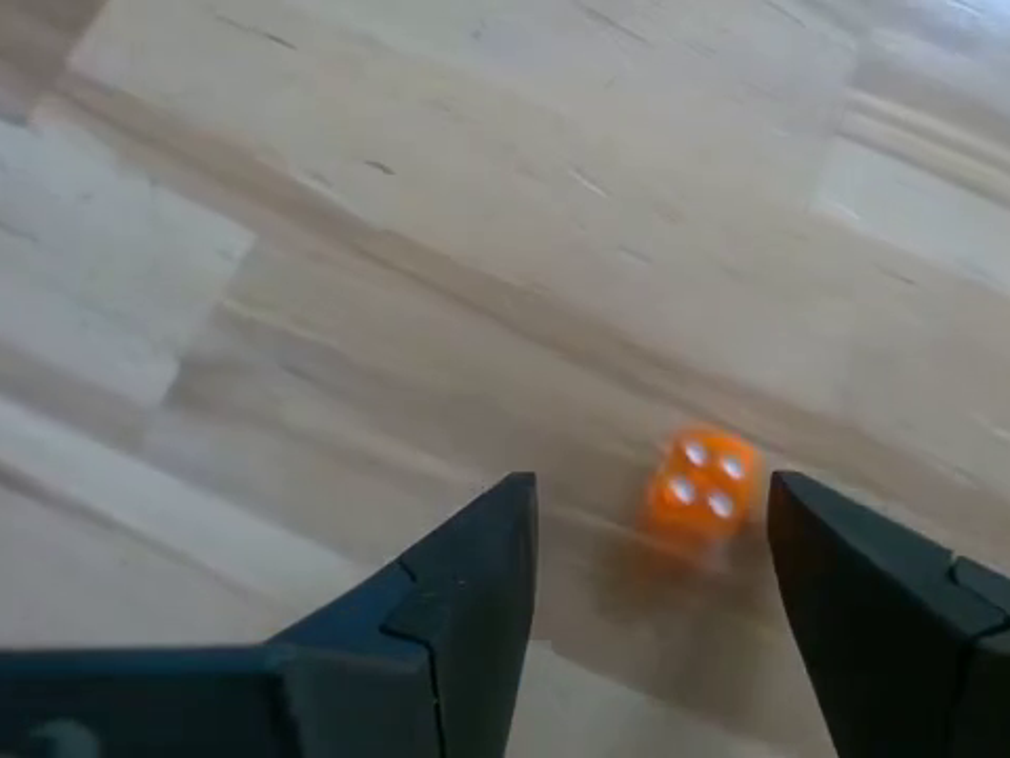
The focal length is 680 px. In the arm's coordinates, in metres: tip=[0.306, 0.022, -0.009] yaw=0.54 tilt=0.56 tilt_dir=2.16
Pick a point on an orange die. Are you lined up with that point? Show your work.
Orange die: at (701, 489)
Spot straight below the gripper: (664, 495)
Error right in the image: about 0.005 m
Error up in the image: about 0.001 m
Image right, in the arm's axes = (cos(yaw), sin(yaw)) = (cos(0.54), sin(0.54)) = (0.858, 0.514)
Image up, in the arm's axes = (-sin(yaw), cos(yaw)) = (-0.514, 0.858)
Move = error right * image right + error up * image up = 0.005 * (0.858, 0.514) + 0.001 * (-0.514, 0.858) = (0.004, 0.003) m
New position = tip + move = (0.306, 0.022) + (0.004, 0.003) = (0.310, 0.025) m
Length of the move = sqrt(0.004^2 + 0.003^2) = 0.005 m
Lined up (within 0.02 m)? 0.005 < 0.02, so yes
